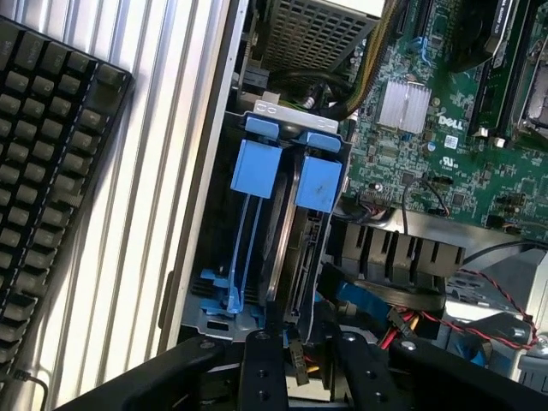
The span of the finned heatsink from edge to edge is 1.7 in.
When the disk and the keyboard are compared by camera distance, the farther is the keyboard.
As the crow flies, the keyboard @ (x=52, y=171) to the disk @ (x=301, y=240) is 9.0 in.
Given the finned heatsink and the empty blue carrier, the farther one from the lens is the finned heatsink.
